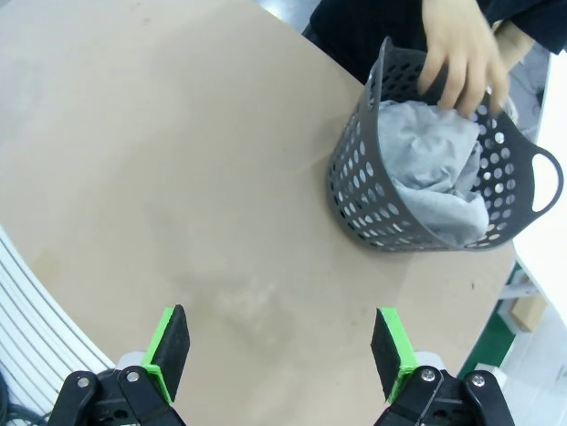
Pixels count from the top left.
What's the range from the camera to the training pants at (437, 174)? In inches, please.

14.8 inches

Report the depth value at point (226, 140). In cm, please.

46.9 centimetres

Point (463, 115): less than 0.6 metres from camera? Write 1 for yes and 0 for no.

1

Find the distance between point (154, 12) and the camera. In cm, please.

49.9 centimetres

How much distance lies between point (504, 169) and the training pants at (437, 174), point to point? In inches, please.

4.4 inches

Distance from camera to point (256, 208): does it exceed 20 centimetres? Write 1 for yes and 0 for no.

1

